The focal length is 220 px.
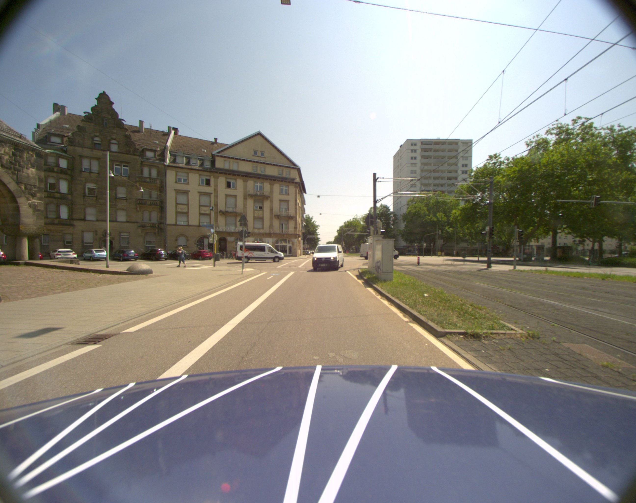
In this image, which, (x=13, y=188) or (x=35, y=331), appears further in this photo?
(x=13, y=188)

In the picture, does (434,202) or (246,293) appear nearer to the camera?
(246,293)

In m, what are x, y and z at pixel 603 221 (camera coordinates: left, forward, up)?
(-36.92, 29.00, 4.20)

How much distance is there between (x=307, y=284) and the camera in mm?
10873

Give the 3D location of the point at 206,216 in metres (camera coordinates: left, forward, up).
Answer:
(20.09, 39.68, 6.56)

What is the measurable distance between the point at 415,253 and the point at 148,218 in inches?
2663

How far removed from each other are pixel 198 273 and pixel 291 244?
3137 cm

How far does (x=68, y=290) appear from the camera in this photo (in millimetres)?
8668

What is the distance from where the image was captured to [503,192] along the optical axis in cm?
3770

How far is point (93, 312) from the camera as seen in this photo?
621 centimetres

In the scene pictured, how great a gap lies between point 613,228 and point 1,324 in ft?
182

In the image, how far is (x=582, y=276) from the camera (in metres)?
11.8

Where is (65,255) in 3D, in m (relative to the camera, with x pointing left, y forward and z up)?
(31.19, 27.41, -0.21)

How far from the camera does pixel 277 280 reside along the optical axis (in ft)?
40.8

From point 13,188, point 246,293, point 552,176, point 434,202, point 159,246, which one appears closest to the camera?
point 246,293

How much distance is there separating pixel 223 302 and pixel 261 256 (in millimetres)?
20560

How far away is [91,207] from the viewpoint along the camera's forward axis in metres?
33.3

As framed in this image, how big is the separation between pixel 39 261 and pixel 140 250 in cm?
2693

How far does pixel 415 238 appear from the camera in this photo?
237ft

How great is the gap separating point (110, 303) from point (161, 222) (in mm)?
36050

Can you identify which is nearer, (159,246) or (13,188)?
(13,188)

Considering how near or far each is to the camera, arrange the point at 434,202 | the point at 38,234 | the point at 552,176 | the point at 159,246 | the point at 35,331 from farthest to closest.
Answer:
1. the point at 434,202
2. the point at 159,246
3. the point at 552,176
4. the point at 38,234
5. the point at 35,331

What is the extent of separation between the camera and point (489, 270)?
655 inches
